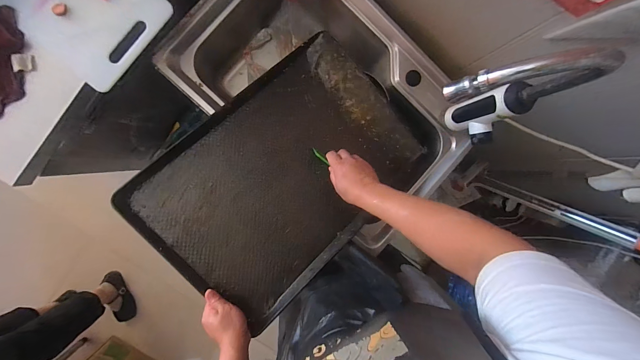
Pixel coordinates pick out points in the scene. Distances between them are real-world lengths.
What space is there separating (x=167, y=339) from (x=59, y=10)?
1551mm

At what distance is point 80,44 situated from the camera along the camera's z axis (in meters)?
0.500

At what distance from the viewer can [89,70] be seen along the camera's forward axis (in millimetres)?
509

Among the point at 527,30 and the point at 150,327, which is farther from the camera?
the point at 150,327

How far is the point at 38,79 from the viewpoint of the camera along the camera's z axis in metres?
0.511

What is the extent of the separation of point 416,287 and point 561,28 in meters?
0.510

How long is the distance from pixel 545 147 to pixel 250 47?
91.1 cm

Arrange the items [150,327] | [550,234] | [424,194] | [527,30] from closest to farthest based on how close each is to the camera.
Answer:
1. [527,30]
2. [424,194]
3. [550,234]
4. [150,327]

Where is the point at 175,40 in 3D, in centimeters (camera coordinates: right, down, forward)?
(-32.0, -30.9, 61.6)

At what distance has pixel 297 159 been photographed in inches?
25.95

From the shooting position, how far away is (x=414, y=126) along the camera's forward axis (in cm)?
69.9

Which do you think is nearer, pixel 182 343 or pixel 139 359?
pixel 139 359

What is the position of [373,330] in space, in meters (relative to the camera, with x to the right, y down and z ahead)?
(0.061, 0.172, 0.317)

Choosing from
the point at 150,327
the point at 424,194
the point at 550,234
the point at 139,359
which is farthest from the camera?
the point at 150,327

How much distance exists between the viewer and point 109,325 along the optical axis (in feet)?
4.234

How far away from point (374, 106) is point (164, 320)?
1.559 meters

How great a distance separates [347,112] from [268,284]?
1.450ft

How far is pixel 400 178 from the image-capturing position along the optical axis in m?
0.675

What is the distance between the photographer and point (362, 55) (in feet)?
2.618

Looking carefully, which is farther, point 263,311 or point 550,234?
point 550,234

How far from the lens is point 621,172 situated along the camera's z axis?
0.599 m

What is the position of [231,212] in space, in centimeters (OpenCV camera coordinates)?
(-19.4, 7.1, 61.1)

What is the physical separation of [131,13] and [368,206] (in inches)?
22.07
